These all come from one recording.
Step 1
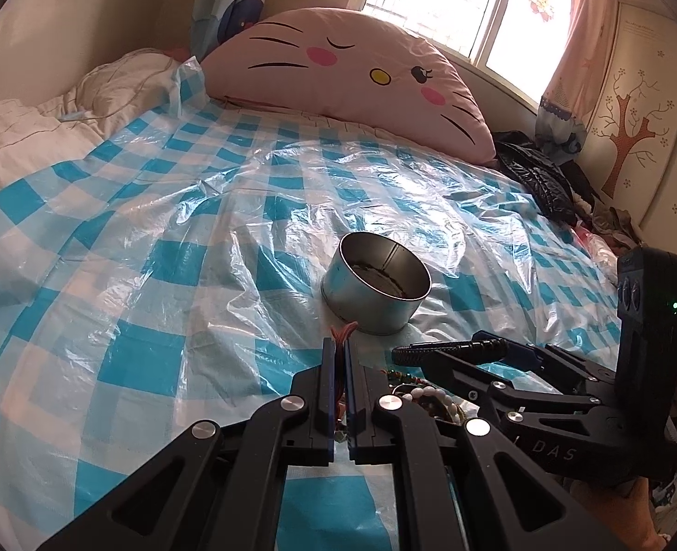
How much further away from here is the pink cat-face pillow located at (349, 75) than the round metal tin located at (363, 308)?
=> About 48.7 cm
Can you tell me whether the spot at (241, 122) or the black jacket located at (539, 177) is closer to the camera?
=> The spot at (241, 122)
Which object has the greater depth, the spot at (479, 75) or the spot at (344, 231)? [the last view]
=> The spot at (479, 75)
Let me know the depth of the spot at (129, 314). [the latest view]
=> About 17.1 cm
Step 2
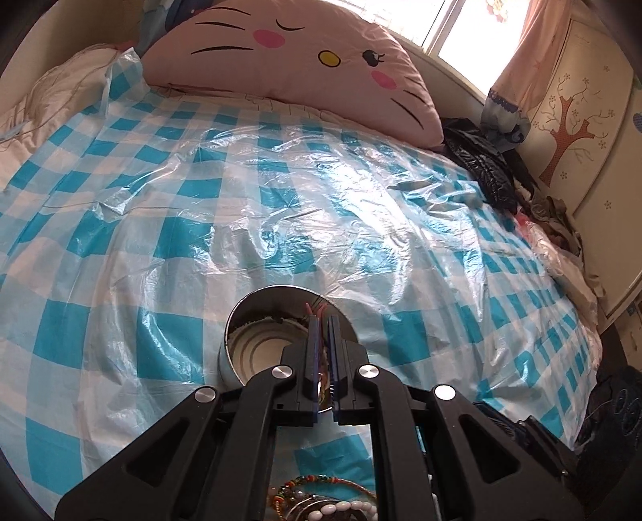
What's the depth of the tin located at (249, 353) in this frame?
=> About 18.0 cm
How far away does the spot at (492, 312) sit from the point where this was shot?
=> About 30.2 cm
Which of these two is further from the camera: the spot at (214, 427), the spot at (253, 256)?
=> The spot at (253, 256)
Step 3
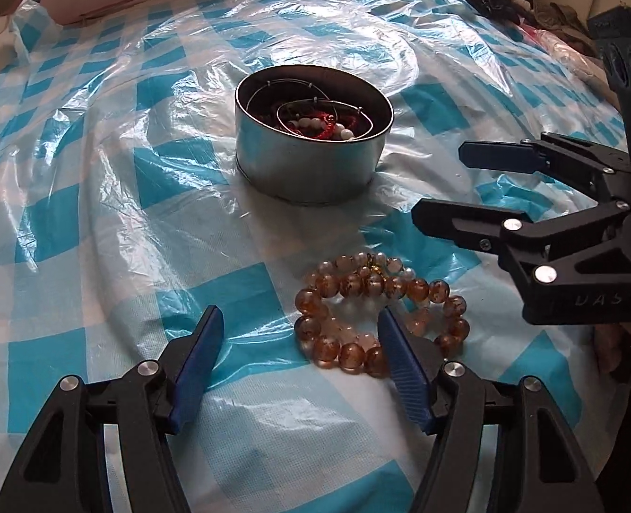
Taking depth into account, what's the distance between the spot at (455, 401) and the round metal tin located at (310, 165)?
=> About 12.4 cm
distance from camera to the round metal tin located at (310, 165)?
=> About 14.5 cm
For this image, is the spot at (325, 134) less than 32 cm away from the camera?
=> Yes
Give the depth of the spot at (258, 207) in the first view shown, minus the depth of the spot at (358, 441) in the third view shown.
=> 24.9 cm
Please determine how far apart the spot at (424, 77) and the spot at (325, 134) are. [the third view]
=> About 16.0 cm
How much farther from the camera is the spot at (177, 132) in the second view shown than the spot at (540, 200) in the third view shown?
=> 21.7 cm
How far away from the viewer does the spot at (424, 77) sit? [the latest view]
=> About 23.6 cm
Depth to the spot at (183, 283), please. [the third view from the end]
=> About 22.5 cm
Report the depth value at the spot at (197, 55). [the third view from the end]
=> About 59.7 cm
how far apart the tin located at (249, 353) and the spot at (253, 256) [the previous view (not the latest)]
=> About 9.8 cm
